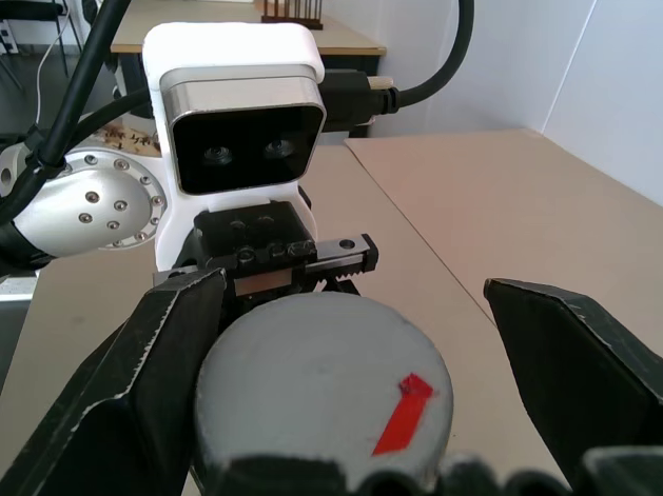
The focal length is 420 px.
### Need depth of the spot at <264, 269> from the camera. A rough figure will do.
5 inches, roughly.

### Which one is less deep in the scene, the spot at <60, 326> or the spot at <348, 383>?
The spot at <348, 383> sits closer.

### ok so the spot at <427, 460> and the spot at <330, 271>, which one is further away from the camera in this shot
It would be the spot at <330, 271>.

